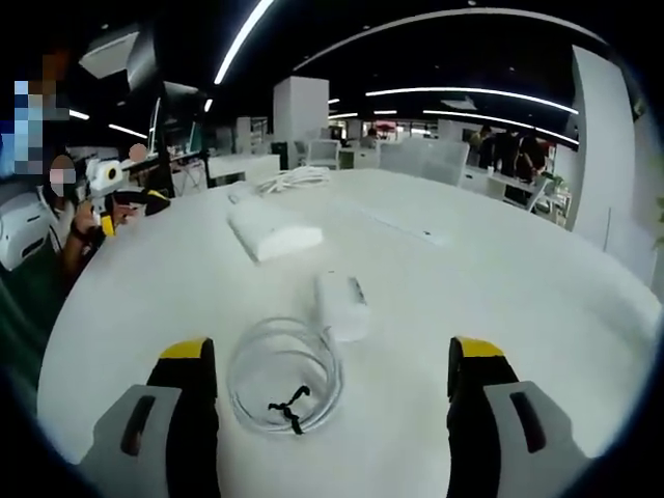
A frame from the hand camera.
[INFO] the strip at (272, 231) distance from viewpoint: 0.272 m
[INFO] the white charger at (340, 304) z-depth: 0.146 m
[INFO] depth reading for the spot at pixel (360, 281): 0.233 m
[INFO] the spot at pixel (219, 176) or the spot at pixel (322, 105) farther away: The spot at pixel (322, 105)
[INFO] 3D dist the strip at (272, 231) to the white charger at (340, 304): 0.162 m
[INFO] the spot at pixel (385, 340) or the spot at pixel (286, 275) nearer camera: The spot at pixel (385, 340)
